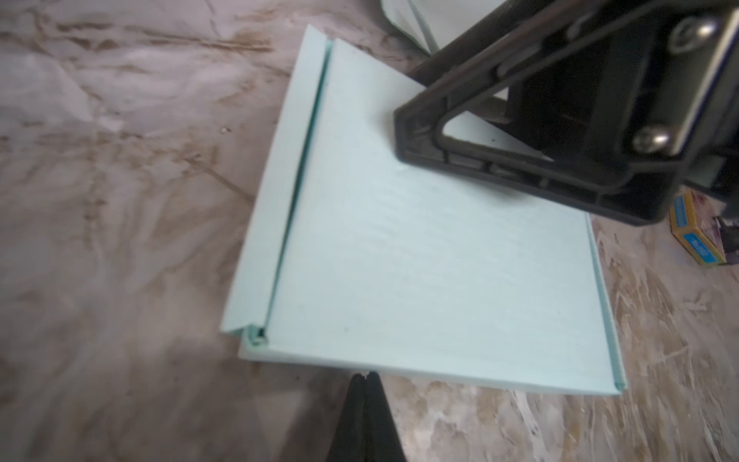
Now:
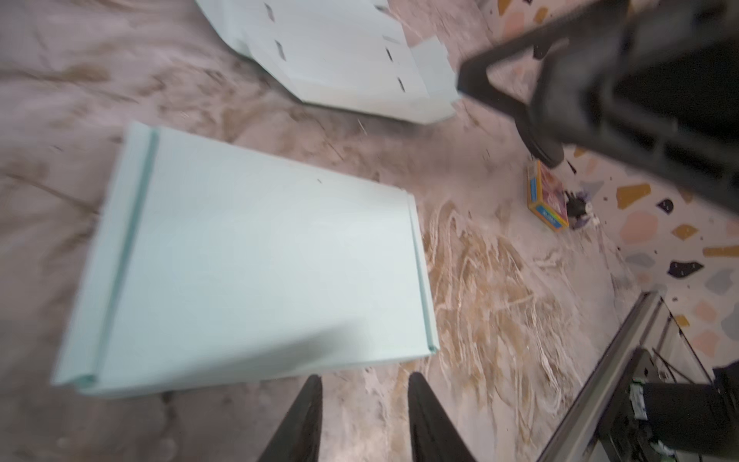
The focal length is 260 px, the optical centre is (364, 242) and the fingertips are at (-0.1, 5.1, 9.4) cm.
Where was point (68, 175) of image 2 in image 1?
[236, 162]
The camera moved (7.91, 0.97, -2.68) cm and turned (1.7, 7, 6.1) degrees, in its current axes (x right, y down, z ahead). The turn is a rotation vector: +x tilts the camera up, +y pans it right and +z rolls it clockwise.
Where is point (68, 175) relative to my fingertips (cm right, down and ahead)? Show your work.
Same point in image 1: (236, 162)
Lens distortion: small
Corrected for the turn = (236, 162) rotated by (-1.7, -7, -6.1) degrees = (187, 181)
Disparity in x = 187 - 68 = 119 px
Pixels from centre = 187 - 364 = -177 px
Depth = (focal length * move right - pixels from centre * move ahead) / disparity = (260 * 7.91 - (-177) * (-2.68)) / 119 = (2056.6 - 474.36) / 119 = 1582.24 / 119 = 13.3 cm
Right of the camera: about -15.2 cm
Down from the camera: about -3.3 cm
Offset = (right, down, depth) - fingertips = (-15.2, -3.3, 13.3) - (-0.1, 5.1, 9.4) = (-15.1, -8.4, 3.9) cm
Between the fingers? no
